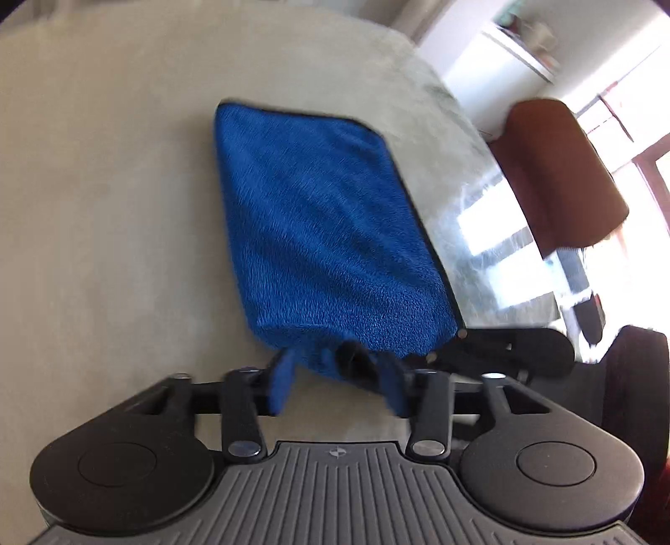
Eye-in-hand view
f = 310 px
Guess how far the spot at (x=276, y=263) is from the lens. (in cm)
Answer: 20.4 centimetres
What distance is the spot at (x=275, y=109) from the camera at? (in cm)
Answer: 26.8 centimetres
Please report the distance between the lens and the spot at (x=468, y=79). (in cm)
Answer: 148.4 centimetres
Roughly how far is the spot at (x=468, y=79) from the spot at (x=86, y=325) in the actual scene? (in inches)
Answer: 81.1 inches
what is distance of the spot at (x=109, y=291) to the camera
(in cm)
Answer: 16.4 centimetres
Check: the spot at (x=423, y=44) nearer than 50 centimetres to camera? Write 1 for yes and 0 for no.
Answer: 0
